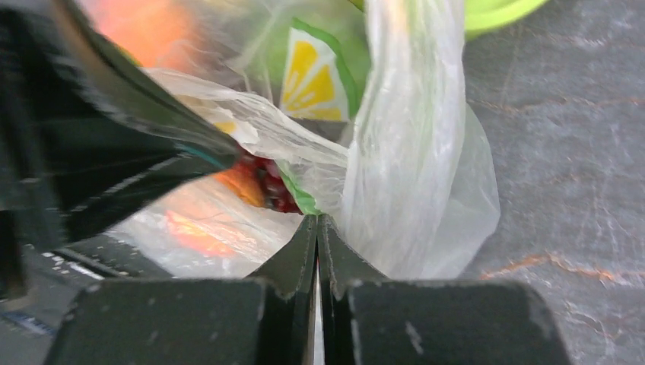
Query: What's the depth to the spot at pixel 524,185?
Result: 24 cm.
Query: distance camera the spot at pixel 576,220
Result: 24 cm.
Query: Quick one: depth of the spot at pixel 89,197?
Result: 11 cm.
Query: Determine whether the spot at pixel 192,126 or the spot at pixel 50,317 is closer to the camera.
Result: The spot at pixel 192,126.
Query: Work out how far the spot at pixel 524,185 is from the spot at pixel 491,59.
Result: 10 cm.
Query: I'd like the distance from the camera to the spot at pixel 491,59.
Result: 25 cm.
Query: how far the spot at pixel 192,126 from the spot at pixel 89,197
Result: 4 cm.
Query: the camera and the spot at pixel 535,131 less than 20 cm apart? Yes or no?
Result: No.
